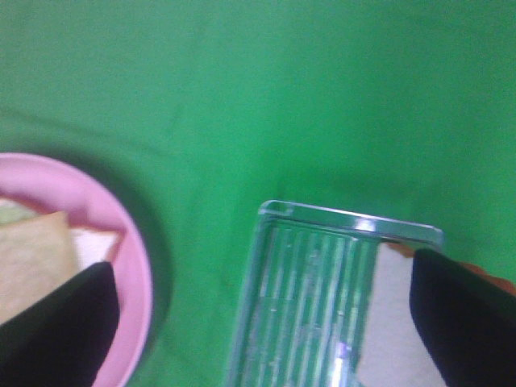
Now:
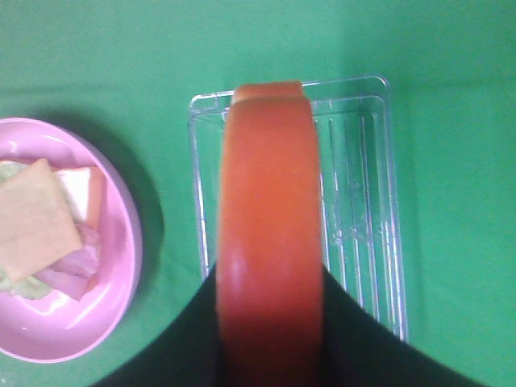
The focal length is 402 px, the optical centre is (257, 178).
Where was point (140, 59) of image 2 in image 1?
[199, 135]
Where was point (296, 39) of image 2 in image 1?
[356, 167]
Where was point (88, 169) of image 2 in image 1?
[113, 235]
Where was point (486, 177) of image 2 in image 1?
hidden
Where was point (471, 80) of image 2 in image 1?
[484, 245]
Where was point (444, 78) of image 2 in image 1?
[465, 238]
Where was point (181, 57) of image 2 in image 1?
[243, 147]
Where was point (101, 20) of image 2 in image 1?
[167, 83]
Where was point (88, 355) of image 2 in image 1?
out of view
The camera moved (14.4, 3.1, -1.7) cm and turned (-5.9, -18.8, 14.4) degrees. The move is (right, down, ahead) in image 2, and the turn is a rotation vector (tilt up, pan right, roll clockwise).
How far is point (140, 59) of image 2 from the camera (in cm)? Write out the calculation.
In image 1: (199, 135)
Lens distortion: small
Corrected for the turn = (199, 135) rotated by (5.9, 18.8, -14.4) degrees = (317, 92)
Disparity in x = 317 − 140 = 177 px
Pixels from centre = 317 − 257 = 60 px
Depth = (focal length × move right − pixels from centre × move ahead) ÷ disparity = (402 × 14.4 − 60 × (-1.7)) ÷ 177 = (5788.8 − (-102)) ÷ 177 = 5890.8 ÷ 177 = 33.3 cm
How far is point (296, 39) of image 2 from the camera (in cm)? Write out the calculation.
In image 1: (356, 167)
Lens distortion: small
Corrected for the turn = (356, 167) rotated by (5.9, 18.8, -14.4) degrees = (502, 74)
Disparity in x = 502 − 296 = 206 px
Pixels from centre = 502 − 257 = 245 px
Depth = (focal length × move right − pixels from centre × move ahead) ÷ disparity = (402 × 14.4 − 245 × (-1.7)) ÷ 206 = (5788.8 − (-416.5)) ÷ 206 = 6205.3 ÷ 206 = 30.1 cm
